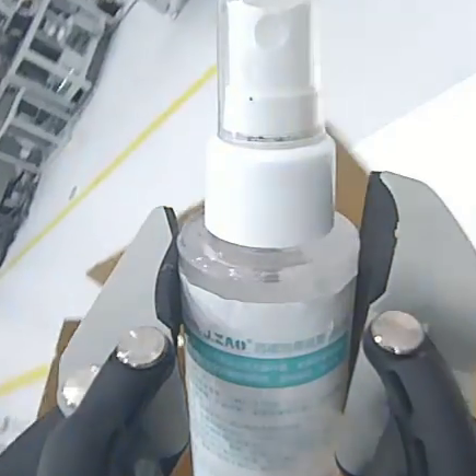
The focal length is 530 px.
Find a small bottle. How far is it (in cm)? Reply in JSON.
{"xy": [268, 263], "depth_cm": 10.3}
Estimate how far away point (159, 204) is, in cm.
286.4
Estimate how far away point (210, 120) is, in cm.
274.0
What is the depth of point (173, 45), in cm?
379.7
